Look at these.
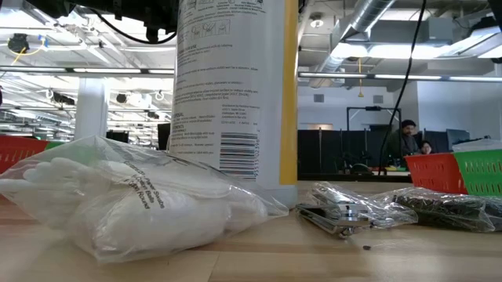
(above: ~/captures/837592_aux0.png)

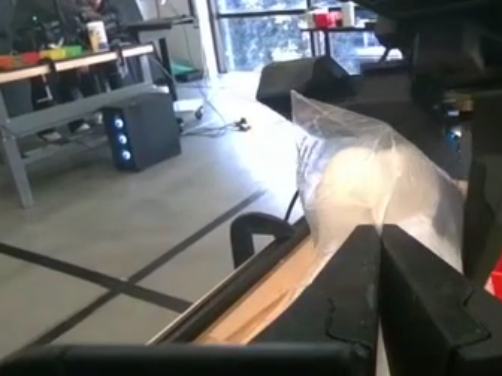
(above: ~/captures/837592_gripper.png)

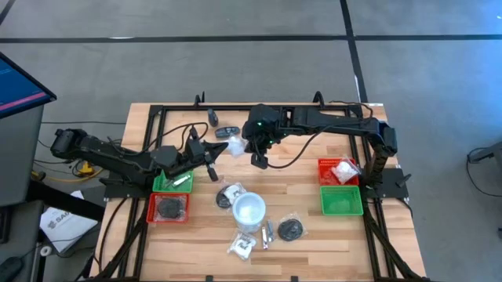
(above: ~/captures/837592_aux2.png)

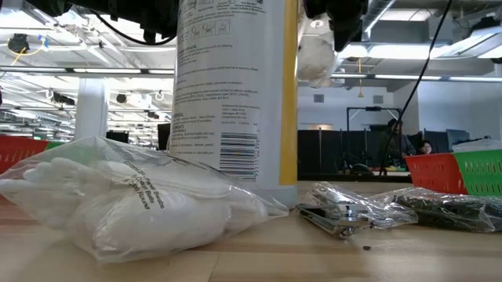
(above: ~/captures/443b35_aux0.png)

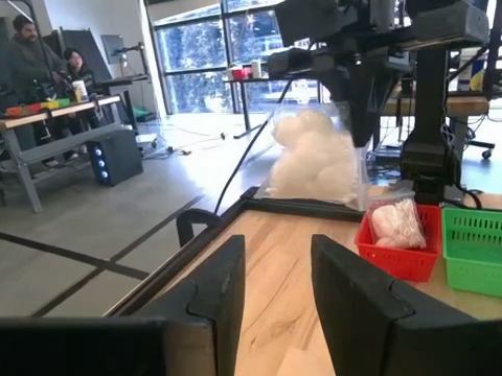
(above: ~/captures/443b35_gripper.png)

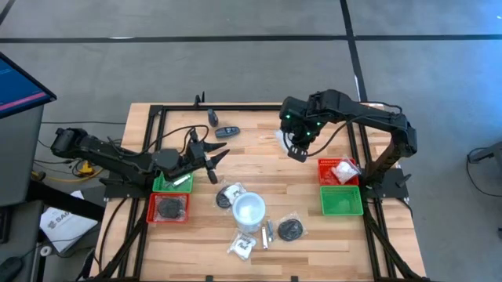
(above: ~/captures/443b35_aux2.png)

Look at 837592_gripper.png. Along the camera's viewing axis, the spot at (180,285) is 8ft out.
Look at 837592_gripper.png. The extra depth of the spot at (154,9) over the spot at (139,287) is 9ft.
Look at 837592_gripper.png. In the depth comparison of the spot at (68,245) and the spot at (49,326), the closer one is the spot at (49,326).
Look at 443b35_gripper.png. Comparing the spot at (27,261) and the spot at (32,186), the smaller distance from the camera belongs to the spot at (27,261).
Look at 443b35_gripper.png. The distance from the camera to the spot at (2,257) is 8ft.
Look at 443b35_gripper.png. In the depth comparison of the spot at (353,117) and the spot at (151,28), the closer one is the spot at (353,117).
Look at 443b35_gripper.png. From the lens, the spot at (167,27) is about 17ft away.
